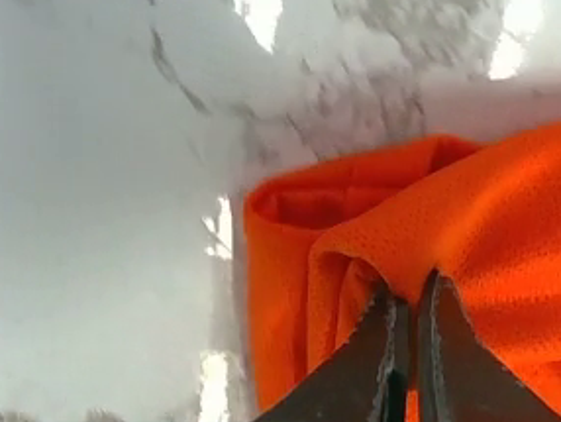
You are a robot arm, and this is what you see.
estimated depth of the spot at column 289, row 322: 16.2 cm.
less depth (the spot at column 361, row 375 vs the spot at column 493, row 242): The spot at column 361, row 375.
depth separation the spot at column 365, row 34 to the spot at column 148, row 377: 2.9 cm.
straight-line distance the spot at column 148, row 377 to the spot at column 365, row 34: 8.6 cm.
